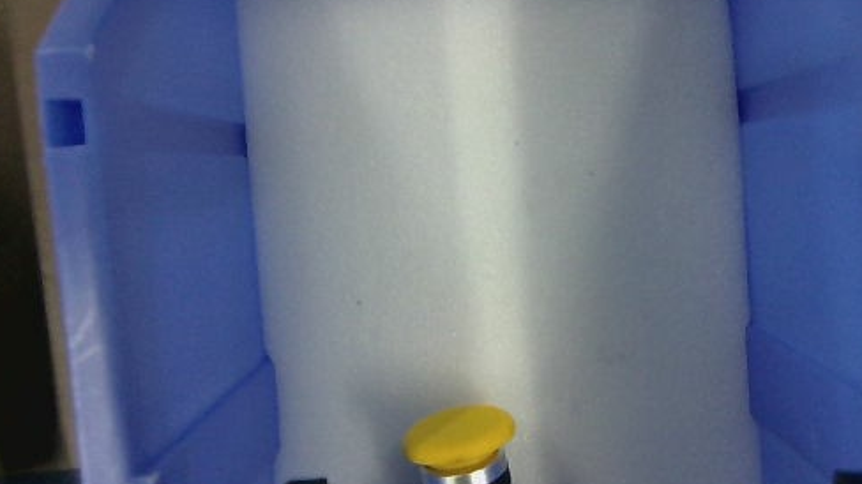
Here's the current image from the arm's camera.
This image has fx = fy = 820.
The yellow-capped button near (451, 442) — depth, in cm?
27.1 centimetres
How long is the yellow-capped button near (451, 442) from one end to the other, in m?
0.037 metres
